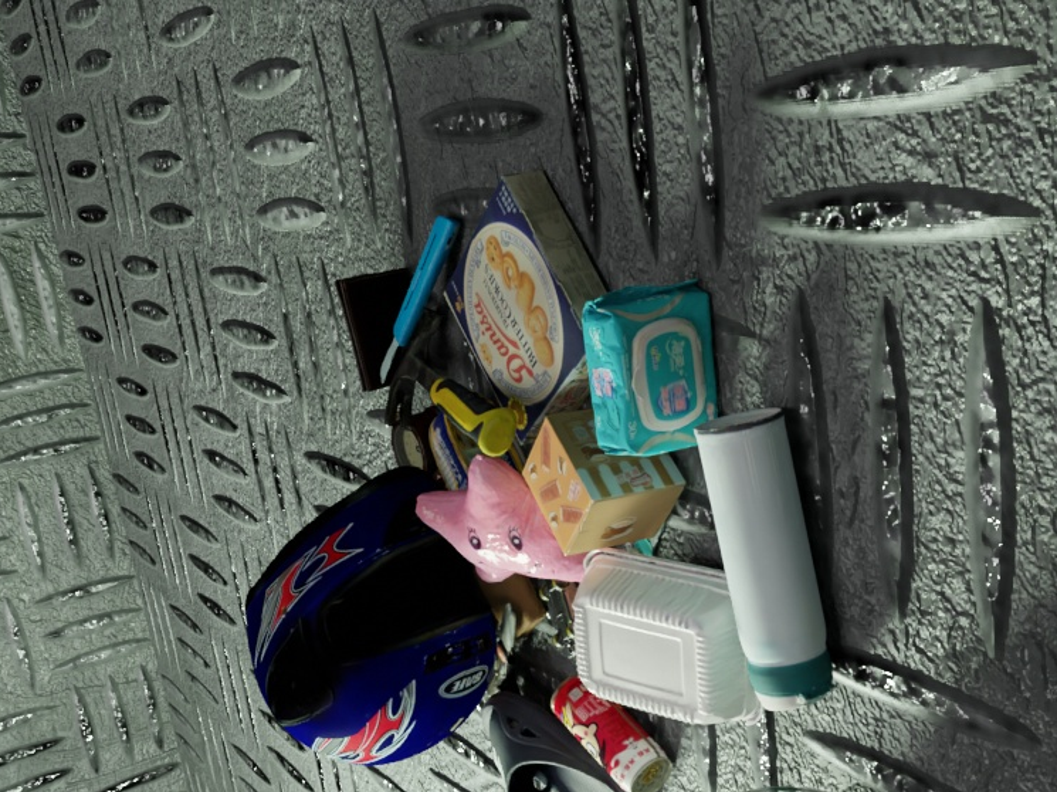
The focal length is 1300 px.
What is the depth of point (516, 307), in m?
1.157
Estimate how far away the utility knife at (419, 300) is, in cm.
133.3
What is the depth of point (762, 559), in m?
0.936
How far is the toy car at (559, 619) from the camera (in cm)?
128.4
